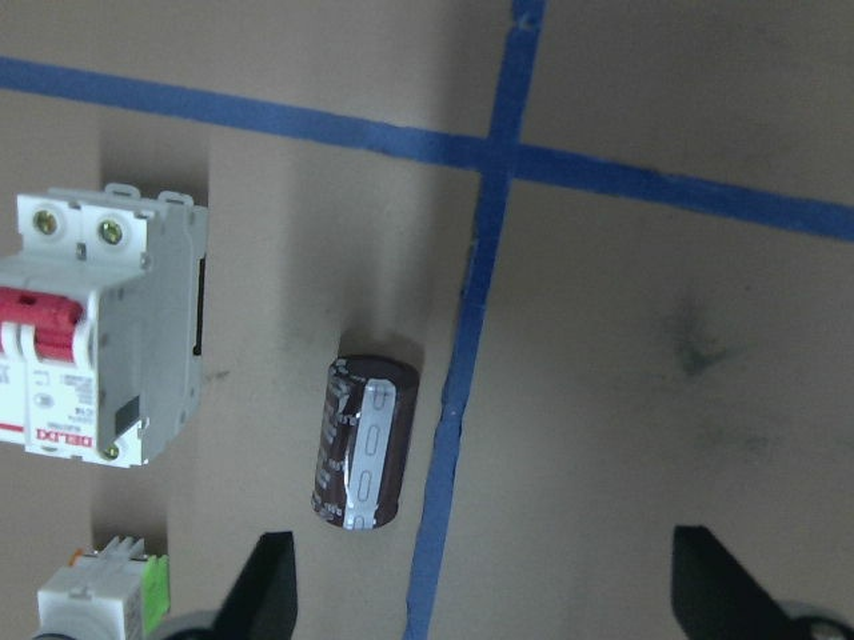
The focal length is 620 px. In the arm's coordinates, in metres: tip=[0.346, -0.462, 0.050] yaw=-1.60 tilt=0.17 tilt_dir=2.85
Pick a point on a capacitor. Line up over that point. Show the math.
Capacitor: pixel (362, 440)
Spot straight below the gripper: (472, 435)
Gap right in the image ~ -0.034 m
Gap up in the image ~ 0.013 m
Image right, in the arm's axes = (cos(yaw), sin(yaw)) = (cos(-1.60), sin(-1.60)) = (-0.029, -1.000)
Image up, in the arm's axes = (-sin(yaw), cos(yaw)) = (1.000, -0.029)
Move = gap right * image right + gap up * image up = -0.034 * (-0.029, -1.000) + 0.013 * (1.000, -0.029) = (0.014, 0.034) m
Target = tip + move = (0.346, -0.462) + (0.014, 0.034) = (0.360, -0.428) m
Distance to move = sqrt(0.014**2 + 0.034**2) = 0.037 m
Lined up before moving (within 0.02 m)? 0.037 >= 0.02, so no
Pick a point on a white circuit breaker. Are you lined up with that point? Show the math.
White circuit breaker: pixel (100, 334)
Spot straight below the gripper: (472, 435)
Gap right in the image ~ -0.090 m
Gap up in the image ~ 0.057 m
Image right, in the arm's axes = (cos(yaw), sin(yaw)) = (cos(-1.60), sin(-1.60)) = (-0.029, -1.000)
Image up, in the arm's axes = (-sin(yaw), cos(yaw)) = (1.000, -0.029)
Move = gap right * image right + gap up * image up = -0.090 * (-0.029, -1.000) + 0.057 * (1.000, -0.029) = (0.060, 0.088) m
Target = tip + move = (0.346, -0.462) + (0.060, 0.088) = (0.406, -0.374) m
Distance to move = sqrt(0.060**2 + 0.088**2) = 0.107 m
Lined up (within 0.02 m)? 0.107 >= 0.02, so no
